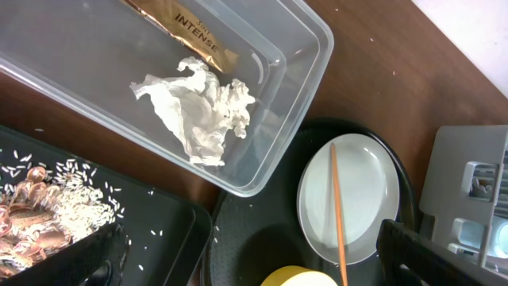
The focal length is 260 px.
hand-frame displacement to the round black tray at column 258, row 245: Right 0.2 inches; down 7.5 inches; forward 6.6 inches
the plate at column 367, row 171 sideways distance from gripper: Right 7.0 inches
the plate at column 367, row 171 along-axis distance ahead of gripper: 10.8 inches
